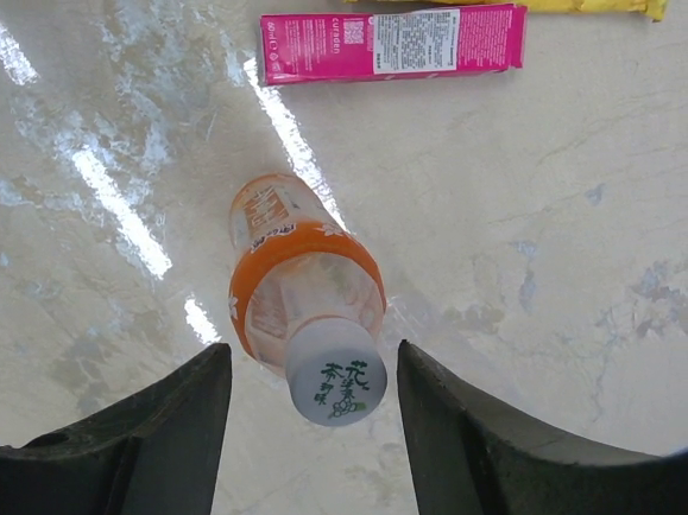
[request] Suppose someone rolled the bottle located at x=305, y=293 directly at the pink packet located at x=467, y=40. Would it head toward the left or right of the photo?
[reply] right
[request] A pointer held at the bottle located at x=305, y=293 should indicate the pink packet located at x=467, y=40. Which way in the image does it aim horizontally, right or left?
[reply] right
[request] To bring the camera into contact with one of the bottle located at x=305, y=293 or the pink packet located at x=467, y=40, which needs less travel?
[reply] the bottle
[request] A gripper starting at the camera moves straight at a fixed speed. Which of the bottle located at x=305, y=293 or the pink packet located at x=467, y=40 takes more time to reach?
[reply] the pink packet
